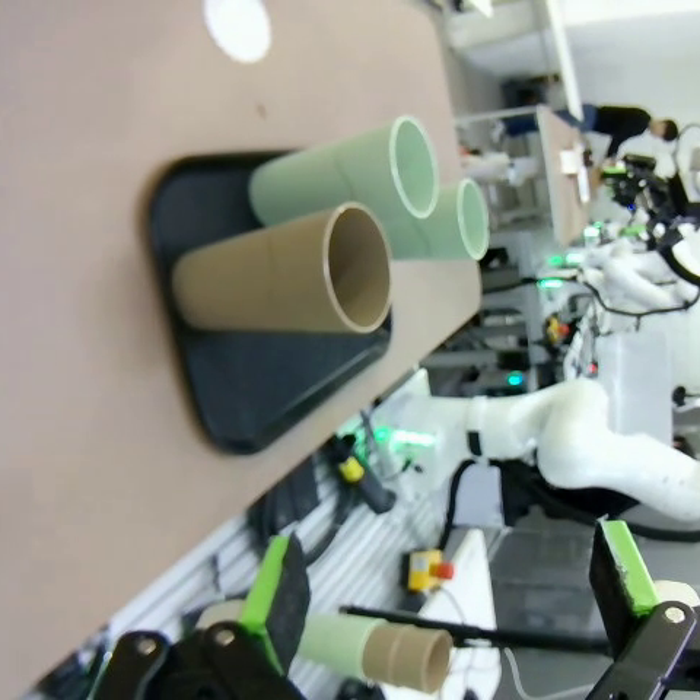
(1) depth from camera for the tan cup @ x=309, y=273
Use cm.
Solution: 31.4cm
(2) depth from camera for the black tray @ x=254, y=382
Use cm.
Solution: 47.5cm
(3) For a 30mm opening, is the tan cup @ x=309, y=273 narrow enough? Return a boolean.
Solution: false
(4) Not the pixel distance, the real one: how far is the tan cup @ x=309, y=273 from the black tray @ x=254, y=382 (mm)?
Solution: 195mm
